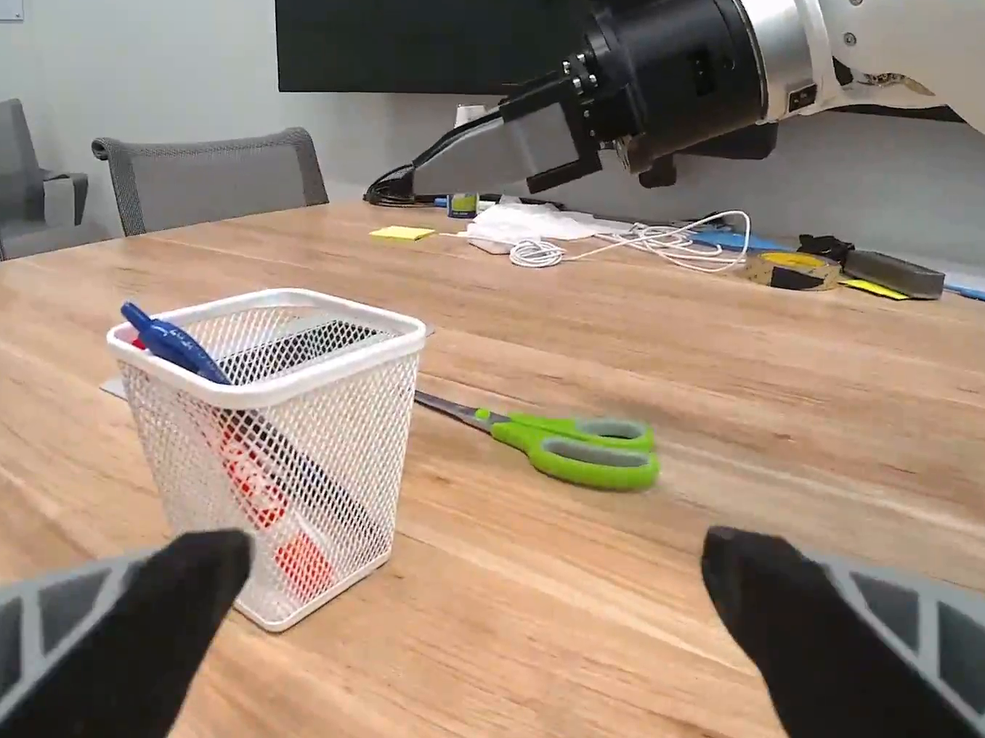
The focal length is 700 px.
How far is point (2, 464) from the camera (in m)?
0.376
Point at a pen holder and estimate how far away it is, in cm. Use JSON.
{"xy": [285, 455], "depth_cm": 23.8}
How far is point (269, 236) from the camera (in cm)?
102.6
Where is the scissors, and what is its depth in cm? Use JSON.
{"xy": [607, 455], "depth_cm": 39.0}
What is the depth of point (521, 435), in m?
0.417
